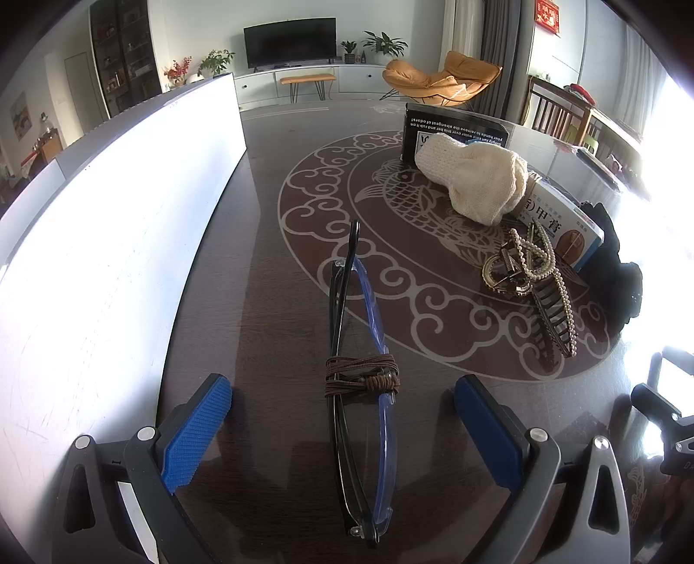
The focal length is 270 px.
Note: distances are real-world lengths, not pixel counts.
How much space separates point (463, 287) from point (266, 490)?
15.0 centimetres

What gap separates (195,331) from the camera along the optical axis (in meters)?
0.13

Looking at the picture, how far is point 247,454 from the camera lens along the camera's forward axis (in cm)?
9.8

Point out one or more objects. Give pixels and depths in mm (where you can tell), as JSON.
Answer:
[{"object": "blue-and-white box", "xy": [564, 226], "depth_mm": 139}, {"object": "long white bin wall", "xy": [109, 226]}, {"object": "black box", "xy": [456, 130], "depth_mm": 193}, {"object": "brown cord", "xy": [361, 378]}, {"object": "cream knitted hat", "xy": [473, 182], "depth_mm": 158}]

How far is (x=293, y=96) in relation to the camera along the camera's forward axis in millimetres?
2000

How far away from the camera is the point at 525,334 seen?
12.9 centimetres

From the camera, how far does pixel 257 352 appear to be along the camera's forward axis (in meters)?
0.13

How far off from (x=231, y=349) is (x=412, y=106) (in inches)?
10.04

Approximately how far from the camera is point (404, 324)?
0.443 ft

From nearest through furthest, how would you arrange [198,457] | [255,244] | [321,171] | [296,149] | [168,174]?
[198,457]
[168,174]
[255,244]
[321,171]
[296,149]

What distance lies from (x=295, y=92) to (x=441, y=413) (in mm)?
2820

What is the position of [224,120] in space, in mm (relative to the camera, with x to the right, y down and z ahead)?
(-111, -170, 193)

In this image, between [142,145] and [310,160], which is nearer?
[142,145]

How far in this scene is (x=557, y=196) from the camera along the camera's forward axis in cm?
14.0

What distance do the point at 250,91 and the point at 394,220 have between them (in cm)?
281.4

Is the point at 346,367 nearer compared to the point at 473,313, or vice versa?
the point at 346,367

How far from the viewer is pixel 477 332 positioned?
13.1 centimetres

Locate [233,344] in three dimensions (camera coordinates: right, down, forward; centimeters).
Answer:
(-5.6, 2.3, 13.0)
